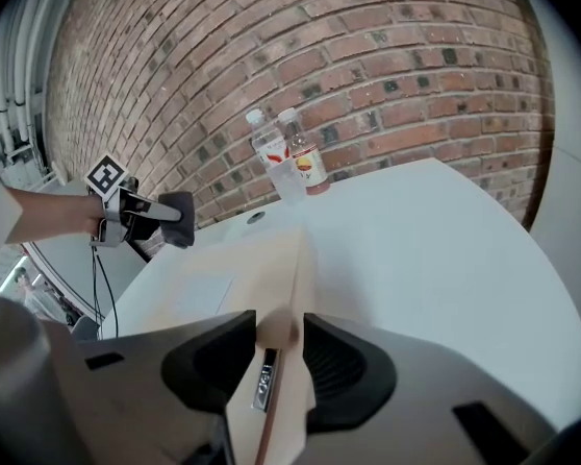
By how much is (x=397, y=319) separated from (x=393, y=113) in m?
0.412

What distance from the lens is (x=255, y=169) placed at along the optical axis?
434mm

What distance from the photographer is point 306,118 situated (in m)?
0.329

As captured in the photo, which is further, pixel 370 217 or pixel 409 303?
pixel 370 217

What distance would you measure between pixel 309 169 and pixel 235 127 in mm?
235

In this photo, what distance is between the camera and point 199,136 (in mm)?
385

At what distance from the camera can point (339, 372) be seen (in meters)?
0.066

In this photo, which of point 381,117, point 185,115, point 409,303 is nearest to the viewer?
point 409,303

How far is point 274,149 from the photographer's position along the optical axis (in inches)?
11.96

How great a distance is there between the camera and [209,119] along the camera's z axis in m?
0.352

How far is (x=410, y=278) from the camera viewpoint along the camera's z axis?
0.147 metres

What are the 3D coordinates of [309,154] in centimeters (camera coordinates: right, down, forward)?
(4.4, -17.0, 32.6)

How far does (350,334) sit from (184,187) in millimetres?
655

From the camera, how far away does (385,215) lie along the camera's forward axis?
0.766 feet

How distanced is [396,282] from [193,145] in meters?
0.589

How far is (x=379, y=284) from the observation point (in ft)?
0.535

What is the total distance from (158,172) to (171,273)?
40.1 centimetres

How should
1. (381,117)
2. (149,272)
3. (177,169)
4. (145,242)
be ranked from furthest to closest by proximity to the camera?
(145,242) → (149,272) → (177,169) → (381,117)

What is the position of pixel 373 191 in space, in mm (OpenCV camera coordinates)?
(167, -83, 295)

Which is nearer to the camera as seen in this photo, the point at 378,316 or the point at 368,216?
the point at 378,316

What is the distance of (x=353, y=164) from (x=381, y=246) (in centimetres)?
26.9

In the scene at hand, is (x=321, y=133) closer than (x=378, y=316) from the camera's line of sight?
No

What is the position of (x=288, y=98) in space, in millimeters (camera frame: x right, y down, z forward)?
(1, -313, 305)
